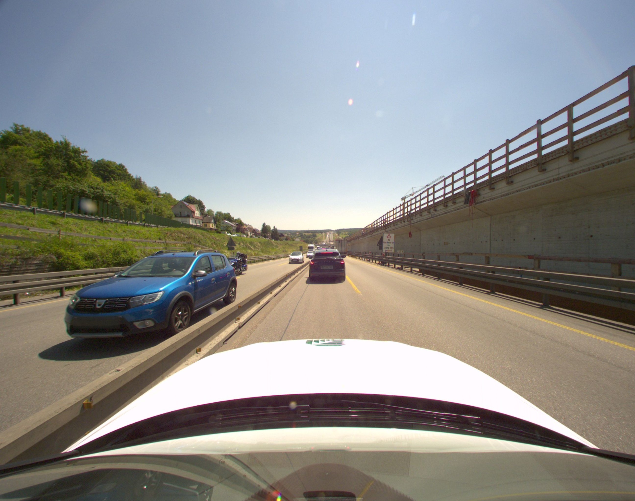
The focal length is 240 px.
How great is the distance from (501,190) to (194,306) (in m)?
13.4

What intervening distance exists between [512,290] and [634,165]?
178 inches

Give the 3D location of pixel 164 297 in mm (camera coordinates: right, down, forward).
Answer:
(-3064, 920, 4621)

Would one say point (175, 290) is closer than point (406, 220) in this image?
Yes

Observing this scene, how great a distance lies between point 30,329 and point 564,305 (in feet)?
42.0

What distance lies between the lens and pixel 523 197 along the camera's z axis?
34.0 feet

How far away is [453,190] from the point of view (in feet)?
49.8

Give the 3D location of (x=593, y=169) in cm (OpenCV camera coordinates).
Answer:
(841, -245, 735)

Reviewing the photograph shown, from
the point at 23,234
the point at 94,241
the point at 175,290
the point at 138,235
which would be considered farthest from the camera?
the point at 138,235

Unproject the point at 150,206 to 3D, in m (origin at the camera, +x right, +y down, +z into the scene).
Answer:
(-37.14, -9.13, 51.49)

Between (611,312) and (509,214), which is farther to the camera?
(509,214)

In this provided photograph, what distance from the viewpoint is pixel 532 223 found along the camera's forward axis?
10.7m

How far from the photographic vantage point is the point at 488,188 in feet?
39.4

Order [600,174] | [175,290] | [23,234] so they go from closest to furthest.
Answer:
[175,290] → [600,174] → [23,234]

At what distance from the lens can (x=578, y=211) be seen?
28.8ft

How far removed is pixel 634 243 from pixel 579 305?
3.45m

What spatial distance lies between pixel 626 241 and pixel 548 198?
287 centimetres

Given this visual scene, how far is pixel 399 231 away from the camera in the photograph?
2823 cm

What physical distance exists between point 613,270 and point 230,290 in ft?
34.8

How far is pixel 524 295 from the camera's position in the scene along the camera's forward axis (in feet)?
25.4

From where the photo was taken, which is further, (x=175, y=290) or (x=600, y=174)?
(x=600, y=174)

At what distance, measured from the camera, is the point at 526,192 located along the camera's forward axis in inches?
389

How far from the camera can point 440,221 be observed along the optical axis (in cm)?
1828
